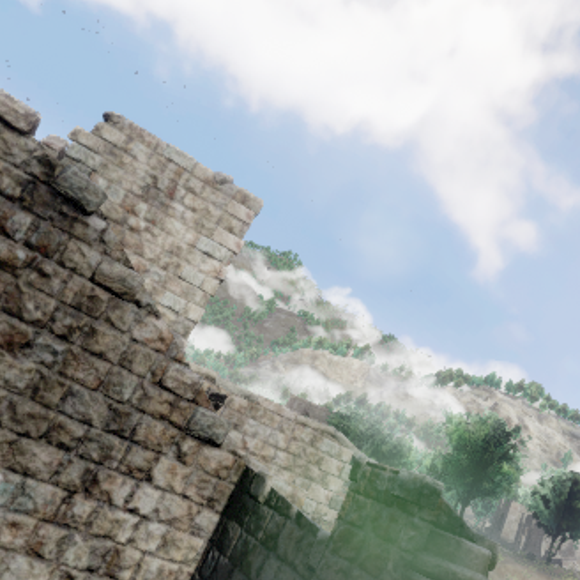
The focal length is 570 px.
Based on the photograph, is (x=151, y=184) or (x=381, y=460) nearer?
(x=151, y=184)

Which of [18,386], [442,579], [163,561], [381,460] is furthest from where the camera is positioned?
[381,460]

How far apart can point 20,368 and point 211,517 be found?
12.5 feet

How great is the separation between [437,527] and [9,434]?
626cm

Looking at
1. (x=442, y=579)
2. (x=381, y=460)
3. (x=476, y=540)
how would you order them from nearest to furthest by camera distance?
(x=442, y=579) < (x=476, y=540) < (x=381, y=460)

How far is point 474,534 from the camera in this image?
5.68 m

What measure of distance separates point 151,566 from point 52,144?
43.9 feet

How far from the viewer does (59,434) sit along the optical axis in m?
8.96

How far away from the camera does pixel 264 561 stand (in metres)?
7.91

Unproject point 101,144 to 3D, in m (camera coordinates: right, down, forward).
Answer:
(-4.34, -3.45, 14.73)

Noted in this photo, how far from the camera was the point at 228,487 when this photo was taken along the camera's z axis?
997cm

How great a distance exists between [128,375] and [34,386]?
1.26 m

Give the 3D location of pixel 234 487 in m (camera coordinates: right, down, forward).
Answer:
(-0.89, 3.45, 10.01)

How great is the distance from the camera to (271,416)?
15.9 m

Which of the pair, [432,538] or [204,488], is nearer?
[432,538]

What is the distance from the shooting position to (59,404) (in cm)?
901

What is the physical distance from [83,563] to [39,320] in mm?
3658

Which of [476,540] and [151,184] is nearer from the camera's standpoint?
[476,540]

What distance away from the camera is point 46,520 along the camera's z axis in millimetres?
8771

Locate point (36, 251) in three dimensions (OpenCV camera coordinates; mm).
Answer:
(-3600, -523, 9100)

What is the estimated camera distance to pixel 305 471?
15.9 meters

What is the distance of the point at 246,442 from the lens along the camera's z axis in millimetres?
15569

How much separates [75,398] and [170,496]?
7.14 feet
